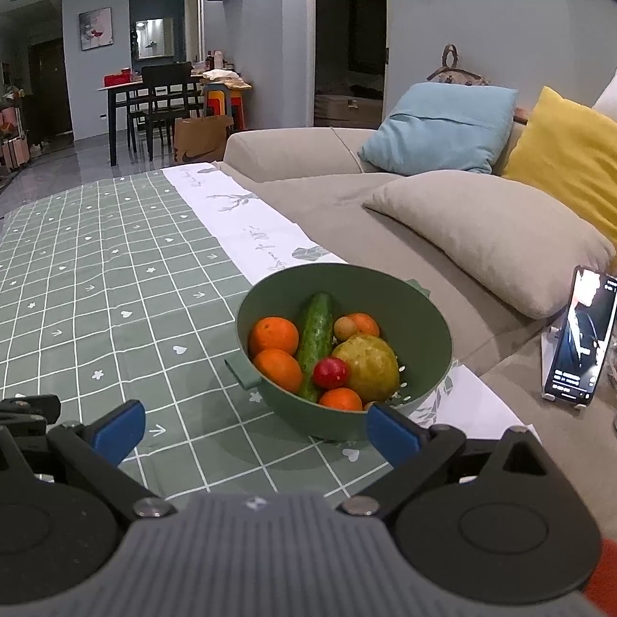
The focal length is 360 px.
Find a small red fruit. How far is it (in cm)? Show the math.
Location: (330, 372)
Edge pixels: (312, 376), (348, 369)
Size in pixels = sqrt((348 - 312)^2 + (376 - 369)^2) = 37 px
Actual size: about 3.0 cm
Distance from the camera = focal length * actual size / size in pixels = 360 * 3.0 / 37 = 29.2 cm
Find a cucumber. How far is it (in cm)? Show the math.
Location: (316, 332)
Edge pixels: (298, 344), (332, 348)
Size in pixels = sqrt((332 - 298)^2 + (348 - 344)^2) = 34 px
Actual size: about 3.2 cm
Distance from the camera = focal length * actual size / size in pixels = 360 * 3.2 / 34 = 33.9 cm
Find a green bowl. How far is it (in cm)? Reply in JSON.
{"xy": [429, 303], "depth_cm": 32.2}
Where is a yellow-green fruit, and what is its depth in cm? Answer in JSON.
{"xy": [371, 368], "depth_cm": 29.2}
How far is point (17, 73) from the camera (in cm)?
344.2
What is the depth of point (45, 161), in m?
3.392
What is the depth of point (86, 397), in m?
0.335
